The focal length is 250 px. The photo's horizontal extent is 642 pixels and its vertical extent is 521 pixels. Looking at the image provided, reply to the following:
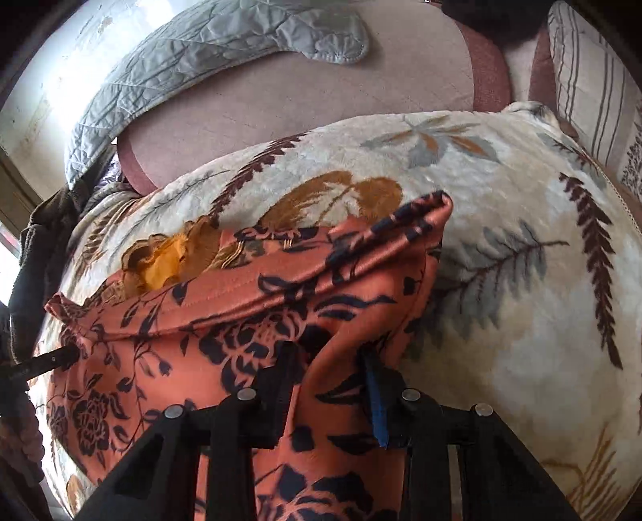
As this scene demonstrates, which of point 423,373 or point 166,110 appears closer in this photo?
point 423,373

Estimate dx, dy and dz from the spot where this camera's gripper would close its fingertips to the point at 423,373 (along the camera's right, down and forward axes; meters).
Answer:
(0.057, 0.017, 0.001)

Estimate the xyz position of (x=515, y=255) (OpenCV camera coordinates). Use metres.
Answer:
(0.139, -0.019, 0.141)

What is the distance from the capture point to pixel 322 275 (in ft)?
0.381

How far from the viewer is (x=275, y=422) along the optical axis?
0.221 feet

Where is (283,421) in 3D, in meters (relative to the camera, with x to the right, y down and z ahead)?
(-0.014, 0.045, 0.070)

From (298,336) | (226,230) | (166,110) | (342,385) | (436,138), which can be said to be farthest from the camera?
(166,110)

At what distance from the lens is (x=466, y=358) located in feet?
0.408

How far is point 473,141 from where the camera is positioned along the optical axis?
21.6 cm

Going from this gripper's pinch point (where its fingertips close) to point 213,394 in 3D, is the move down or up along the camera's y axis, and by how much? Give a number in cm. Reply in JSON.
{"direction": "down", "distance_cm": 3.0}

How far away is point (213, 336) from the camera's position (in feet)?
0.440

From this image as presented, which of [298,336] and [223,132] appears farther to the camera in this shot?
[223,132]

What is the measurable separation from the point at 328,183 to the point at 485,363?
0.667 ft

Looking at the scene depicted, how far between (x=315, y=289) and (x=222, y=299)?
5.3cm

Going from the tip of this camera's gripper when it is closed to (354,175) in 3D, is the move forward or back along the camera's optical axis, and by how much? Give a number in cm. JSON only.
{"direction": "forward", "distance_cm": 9.5}

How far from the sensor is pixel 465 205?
0.173 m

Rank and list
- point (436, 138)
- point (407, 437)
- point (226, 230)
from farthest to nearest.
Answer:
1. point (436, 138)
2. point (226, 230)
3. point (407, 437)

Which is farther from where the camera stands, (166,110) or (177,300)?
(166,110)

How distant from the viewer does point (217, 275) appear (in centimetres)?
13.8

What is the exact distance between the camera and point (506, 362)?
0.112 metres

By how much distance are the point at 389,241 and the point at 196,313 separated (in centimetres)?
11.1

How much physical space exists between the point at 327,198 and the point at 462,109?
0.302 m

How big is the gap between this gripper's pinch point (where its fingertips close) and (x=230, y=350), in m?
0.055

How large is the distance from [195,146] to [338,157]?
0.276 metres

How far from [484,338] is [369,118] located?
31.8 cm

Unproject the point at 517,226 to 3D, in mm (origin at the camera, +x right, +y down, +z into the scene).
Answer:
(155, -45, 151)

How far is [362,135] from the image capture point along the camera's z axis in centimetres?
26.4
